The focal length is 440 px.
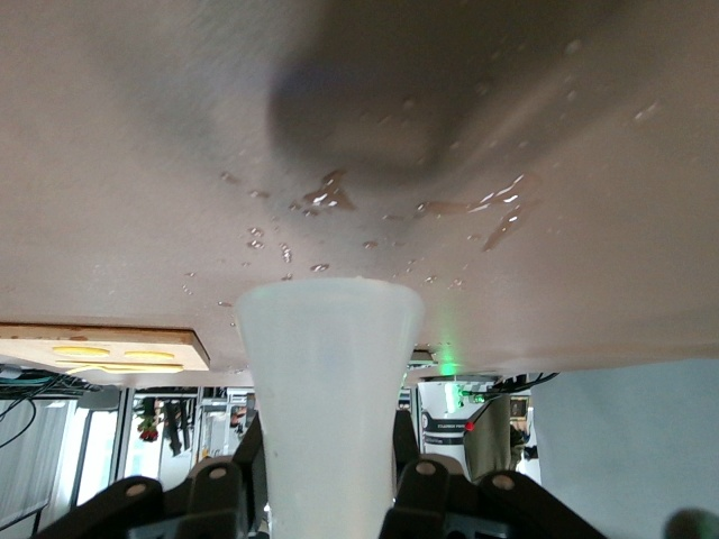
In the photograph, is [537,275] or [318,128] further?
[537,275]

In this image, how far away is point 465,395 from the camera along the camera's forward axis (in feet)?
4.044

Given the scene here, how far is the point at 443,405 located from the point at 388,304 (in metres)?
1.170

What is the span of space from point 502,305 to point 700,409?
138.9 cm

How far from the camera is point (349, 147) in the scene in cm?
14.7

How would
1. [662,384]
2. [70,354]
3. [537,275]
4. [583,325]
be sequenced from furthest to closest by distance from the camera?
[662,384] > [70,354] > [583,325] > [537,275]

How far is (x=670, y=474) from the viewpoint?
1.417 m

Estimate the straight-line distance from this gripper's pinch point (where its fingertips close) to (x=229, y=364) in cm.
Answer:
76.9

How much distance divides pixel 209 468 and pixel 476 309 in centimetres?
31.5

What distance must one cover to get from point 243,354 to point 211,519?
64.4 cm

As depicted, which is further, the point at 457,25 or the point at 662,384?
the point at 662,384

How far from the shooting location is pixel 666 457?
4.705 ft

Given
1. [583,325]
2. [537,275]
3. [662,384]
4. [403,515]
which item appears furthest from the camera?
[662,384]

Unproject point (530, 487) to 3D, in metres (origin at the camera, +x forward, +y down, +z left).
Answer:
(0.105, 0.053, -0.041)

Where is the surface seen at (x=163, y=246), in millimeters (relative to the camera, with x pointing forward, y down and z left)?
(234, -13, 108)

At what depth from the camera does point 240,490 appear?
0.110 metres

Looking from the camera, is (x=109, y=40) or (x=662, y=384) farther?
(x=662, y=384)

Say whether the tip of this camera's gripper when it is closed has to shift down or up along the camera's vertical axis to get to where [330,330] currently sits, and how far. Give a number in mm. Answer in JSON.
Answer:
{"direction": "up", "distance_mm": 42}

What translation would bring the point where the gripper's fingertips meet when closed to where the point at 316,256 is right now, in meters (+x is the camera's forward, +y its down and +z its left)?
(0.089, -0.068, 0.016)

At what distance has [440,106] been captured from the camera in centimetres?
12.7

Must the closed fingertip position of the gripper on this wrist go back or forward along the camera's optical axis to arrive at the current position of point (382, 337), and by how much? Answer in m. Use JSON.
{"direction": "back", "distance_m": 0.024}

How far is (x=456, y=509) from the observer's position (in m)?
0.106

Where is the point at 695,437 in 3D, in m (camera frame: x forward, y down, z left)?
(1.342, 0.518, -1.039)

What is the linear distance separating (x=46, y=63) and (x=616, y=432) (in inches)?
77.48

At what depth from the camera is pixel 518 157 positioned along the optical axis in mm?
154

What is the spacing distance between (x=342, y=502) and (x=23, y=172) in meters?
0.164

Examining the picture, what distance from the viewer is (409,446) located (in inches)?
5.13
